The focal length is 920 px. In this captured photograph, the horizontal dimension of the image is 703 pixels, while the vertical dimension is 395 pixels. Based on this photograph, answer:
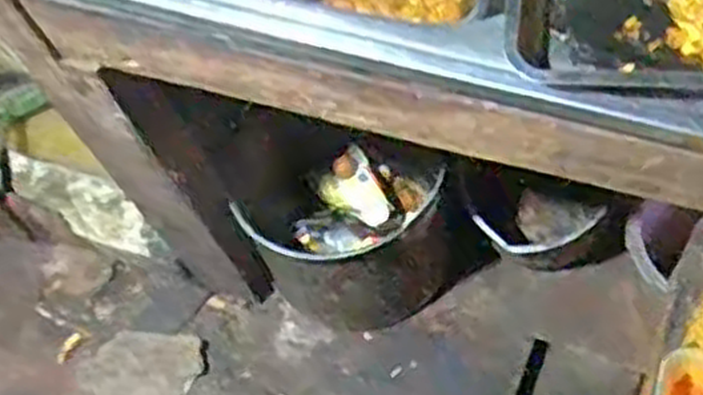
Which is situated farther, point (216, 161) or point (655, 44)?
point (216, 161)

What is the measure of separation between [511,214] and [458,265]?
0.123 m

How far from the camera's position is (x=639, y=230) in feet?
4.130

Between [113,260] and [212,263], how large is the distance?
0.169 metres

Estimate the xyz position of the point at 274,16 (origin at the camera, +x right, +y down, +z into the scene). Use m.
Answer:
(-0.065, -0.157, 0.805)

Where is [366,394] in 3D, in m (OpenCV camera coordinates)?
(0.026, 0.313, 1.474)

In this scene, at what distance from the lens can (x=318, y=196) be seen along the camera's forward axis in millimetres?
1527

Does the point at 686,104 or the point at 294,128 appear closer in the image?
the point at 686,104

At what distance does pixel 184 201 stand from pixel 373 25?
0.705 m

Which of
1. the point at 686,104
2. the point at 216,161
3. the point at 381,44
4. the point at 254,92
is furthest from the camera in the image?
the point at 216,161

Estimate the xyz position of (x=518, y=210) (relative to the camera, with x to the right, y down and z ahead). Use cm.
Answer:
(27.7, 2.2, 150.2)

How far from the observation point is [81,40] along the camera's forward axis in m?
0.963

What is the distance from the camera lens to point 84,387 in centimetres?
150.1

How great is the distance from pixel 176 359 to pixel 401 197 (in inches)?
17.49

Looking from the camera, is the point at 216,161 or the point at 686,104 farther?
the point at 216,161

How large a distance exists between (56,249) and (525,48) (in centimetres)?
107.8

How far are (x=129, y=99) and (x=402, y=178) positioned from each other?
0.579 meters

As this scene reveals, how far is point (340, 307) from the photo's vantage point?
1.536 meters

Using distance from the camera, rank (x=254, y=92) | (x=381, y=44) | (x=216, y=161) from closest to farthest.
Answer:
(x=381, y=44) < (x=254, y=92) < (x=216, y=161)

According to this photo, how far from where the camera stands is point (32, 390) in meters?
1.514

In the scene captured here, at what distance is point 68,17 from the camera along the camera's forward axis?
930mm

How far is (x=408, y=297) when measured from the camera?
1532mm

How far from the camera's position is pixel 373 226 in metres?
1.550
